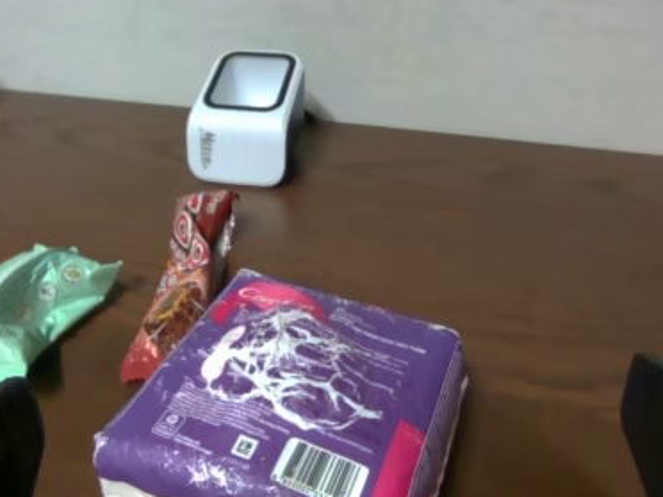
Input: Does the white barcode scanner miss out on being the less distant of it and the purple pack from the lens?
A: no
B: yes
Output: B
Input: If two balls were rolled at equal speed straight from the camera, one to the purple pack and one to the white barcode scanner, which object would be hit later, the white barcode scanner or the purple pack?
A: the purple pack
B: the white barcode scanner
Output: B
